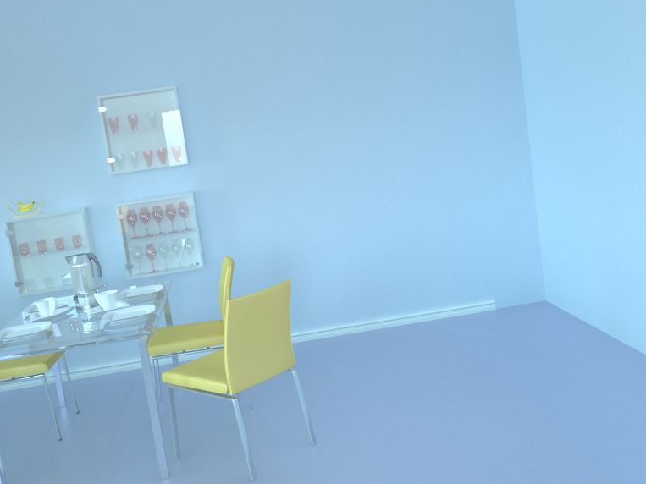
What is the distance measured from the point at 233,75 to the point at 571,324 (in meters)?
2.42

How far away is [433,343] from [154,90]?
7.01 feet

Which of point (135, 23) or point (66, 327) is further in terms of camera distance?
point (135, 23)

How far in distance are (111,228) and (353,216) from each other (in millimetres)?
1469

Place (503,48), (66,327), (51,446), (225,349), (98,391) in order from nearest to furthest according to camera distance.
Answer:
(225,349) < (66,327) < (51,446) < (98,391) < (503,48)

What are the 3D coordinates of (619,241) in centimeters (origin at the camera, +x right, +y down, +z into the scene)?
(145, 0, 374)

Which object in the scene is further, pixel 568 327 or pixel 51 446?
pixel 568 327

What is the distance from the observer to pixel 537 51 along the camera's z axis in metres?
4.39

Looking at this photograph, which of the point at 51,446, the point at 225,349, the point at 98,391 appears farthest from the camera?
the point at 98,391

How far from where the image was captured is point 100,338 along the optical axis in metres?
2.88

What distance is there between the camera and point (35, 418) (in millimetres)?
3884

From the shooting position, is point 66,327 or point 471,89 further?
point 471,89

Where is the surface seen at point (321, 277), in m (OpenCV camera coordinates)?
(-0.01, 0.22, 4.66)

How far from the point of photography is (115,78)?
4.34 meters

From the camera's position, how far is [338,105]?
4.54 metres

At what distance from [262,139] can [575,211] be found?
1.84 metres

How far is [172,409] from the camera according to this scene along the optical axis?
3.09 meters

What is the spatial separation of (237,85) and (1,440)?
2.33m

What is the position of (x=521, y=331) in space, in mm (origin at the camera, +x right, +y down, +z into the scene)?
(1114, 502, 4291)

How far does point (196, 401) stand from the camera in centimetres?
382

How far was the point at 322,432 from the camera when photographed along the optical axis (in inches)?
127

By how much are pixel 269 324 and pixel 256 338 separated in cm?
8

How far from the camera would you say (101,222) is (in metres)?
4.43
